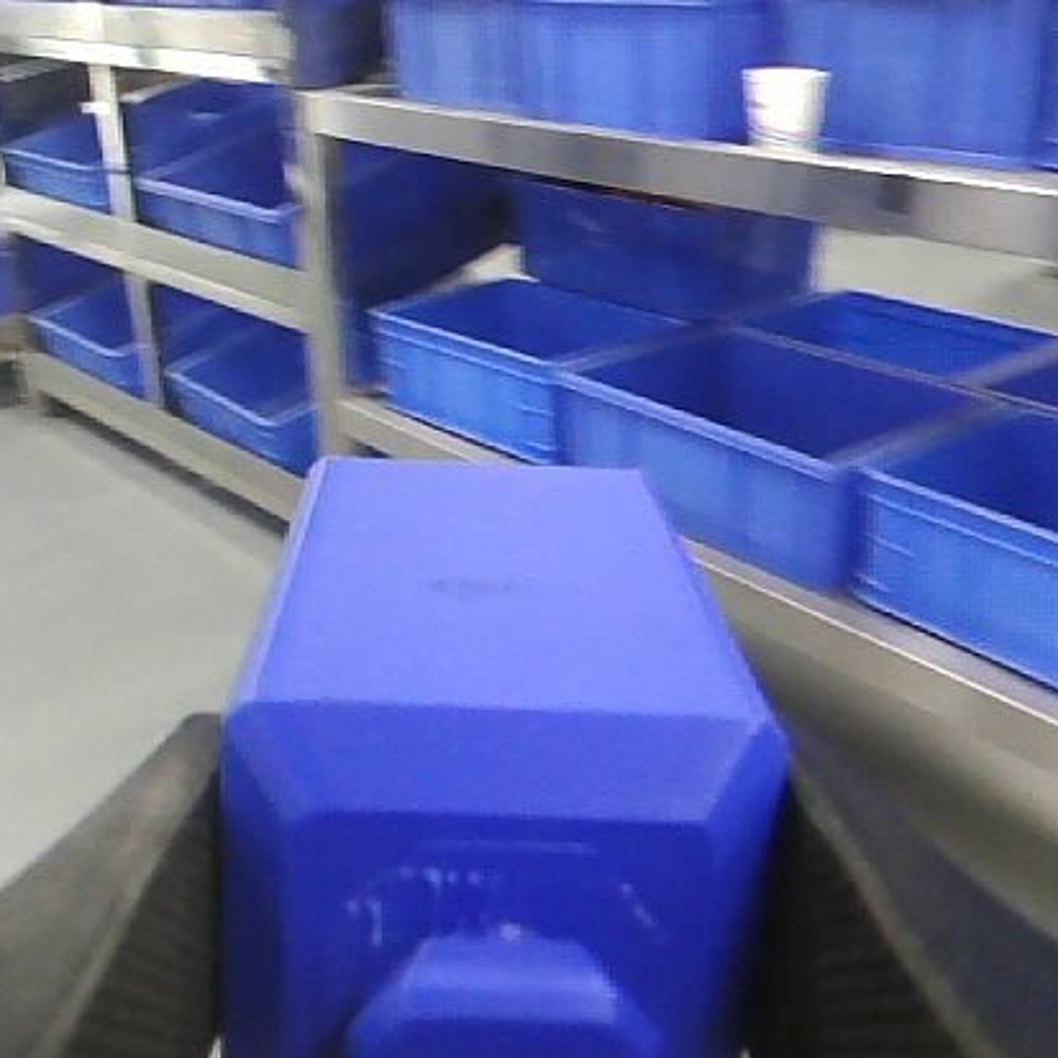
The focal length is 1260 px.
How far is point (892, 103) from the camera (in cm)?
134.3
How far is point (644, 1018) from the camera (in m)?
0.098
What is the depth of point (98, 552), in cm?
252.2
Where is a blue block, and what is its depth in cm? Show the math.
Location: (503, 764)
Edge pixels: (224, 804), (774, 804)
Apparent span = 774 - 224 = 550 px
True span ≈ 4.5 cm
Distance = focal length * true span / apparent span = 1260 * 4.5 / 550 = 10.3 cm
